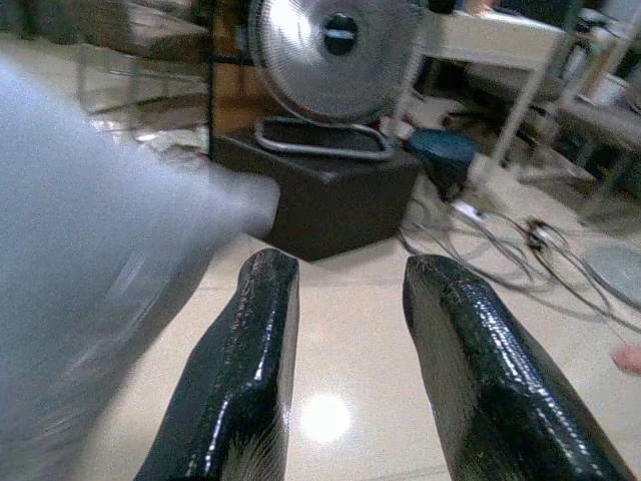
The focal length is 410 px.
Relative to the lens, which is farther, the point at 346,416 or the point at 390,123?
the point at 390,123

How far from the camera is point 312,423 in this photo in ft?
2.663

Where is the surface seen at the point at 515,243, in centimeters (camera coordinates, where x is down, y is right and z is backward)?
(2.2, 67.4, -140.6)

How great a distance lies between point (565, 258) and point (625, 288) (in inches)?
7.43

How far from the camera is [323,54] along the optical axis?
985mm

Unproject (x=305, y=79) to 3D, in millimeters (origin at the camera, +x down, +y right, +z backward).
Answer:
(-392, -36, -1016)

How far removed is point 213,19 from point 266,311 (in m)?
1.215

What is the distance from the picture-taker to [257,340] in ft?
0.210

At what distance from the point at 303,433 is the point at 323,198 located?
53.3cm

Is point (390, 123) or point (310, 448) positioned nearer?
point (310, 448)

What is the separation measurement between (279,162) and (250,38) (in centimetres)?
30.4

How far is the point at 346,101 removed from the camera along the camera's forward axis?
1037mm

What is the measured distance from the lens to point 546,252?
1.391 m

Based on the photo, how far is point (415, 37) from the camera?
988 millimetres

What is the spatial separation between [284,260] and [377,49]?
994 millimetres

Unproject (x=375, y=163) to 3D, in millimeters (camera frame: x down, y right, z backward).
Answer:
(-196, 147, -1098)

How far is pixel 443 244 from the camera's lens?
1.336 metres

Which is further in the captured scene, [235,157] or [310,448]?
[235,157]

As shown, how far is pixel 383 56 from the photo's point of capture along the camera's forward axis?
1.002 meters

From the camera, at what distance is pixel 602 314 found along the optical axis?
3.905 ft

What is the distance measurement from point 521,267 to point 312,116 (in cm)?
81.8
